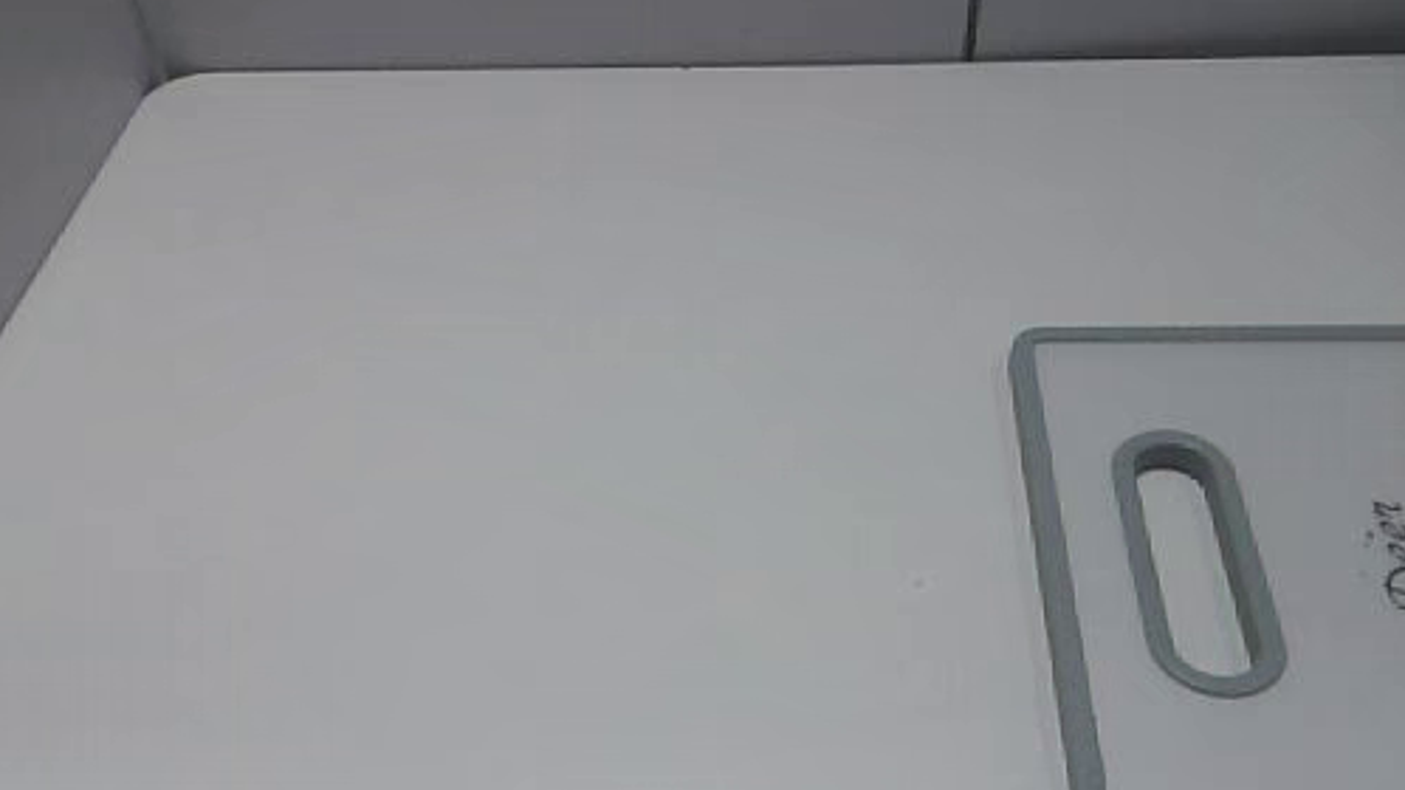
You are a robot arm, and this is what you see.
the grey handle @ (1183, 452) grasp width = 0.04 m
